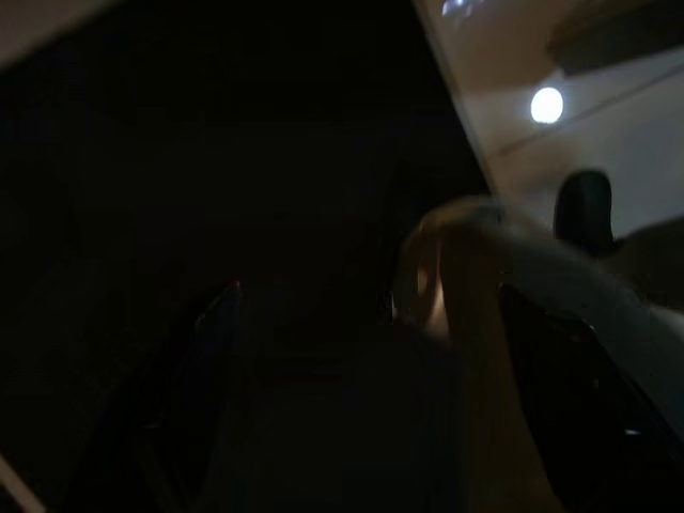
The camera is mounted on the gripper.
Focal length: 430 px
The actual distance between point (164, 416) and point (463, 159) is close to fifty-four centimetres.
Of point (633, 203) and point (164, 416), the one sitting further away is point (633, 203).
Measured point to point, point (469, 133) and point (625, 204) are twenty-four centimetres apart.
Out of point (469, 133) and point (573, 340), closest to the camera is point (573, 340).
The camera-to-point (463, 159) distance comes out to fifty-five centimetres.
